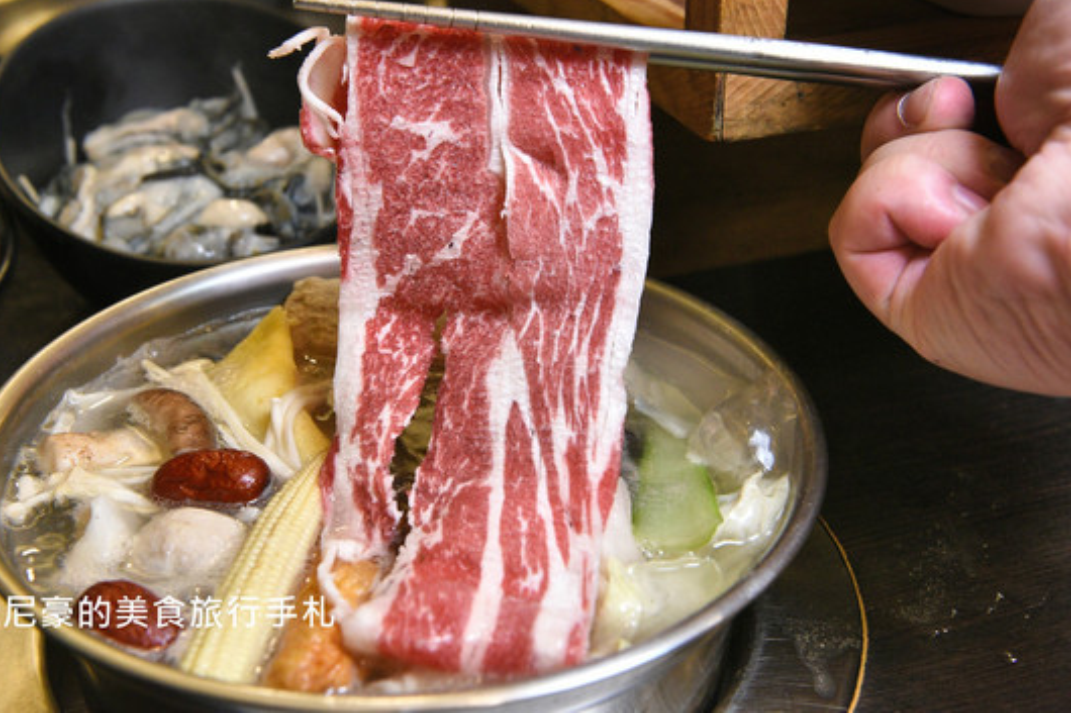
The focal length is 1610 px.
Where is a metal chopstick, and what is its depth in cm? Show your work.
Pixel: (682, 47)
Edge pixels: (294, 5), (997, 77)
Apparent size = sqrt((997 - 294)**2 + (77 - 5)**2) = 707 px
Physical size ~ 15.8 cm
Depth = focal length * physical size / apparent size = 1610 * 15.8 / 707 = 36.0 cm
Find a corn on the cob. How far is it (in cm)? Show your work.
Pixel: (261, 580)
Edge pixels: (211, 677), (324, 453)
Apparent size = sqrt((324 - 211)**2 + (677 - 453)**2) = 251 px
Physical size ~ 5.9 cm
Depth = focal length * physical size / apparent size = 1610 * 5.9 / 251 = 37.8 cm
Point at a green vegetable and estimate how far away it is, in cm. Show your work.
Pixel: (671, 497)
Edge pixels: (659, 427), (682, 552)
Apparent size = sqrt((682 - 659)**2 + (552 - 427)**2) = 127 px
Physical size ~ 3.2 cm
Depth = focal length * physical size / apparent size = 1610 * 3.2 / 127 = 40.6 cm
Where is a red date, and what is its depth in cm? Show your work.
Pixel: (211, 477)
Edge pixels: (152, 483), (269, 473)
Apparent size = sqrt((269 - 152)**2 + (483 - 473)**2) = 117 px
Physical size ~ 3.0 cm
Depth = focal length * physical size / apparent size = 1610 * 3.0 / 117 = 41.3 cm
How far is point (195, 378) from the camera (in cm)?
44.5
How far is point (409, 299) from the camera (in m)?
0.396
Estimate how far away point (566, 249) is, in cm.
38.5
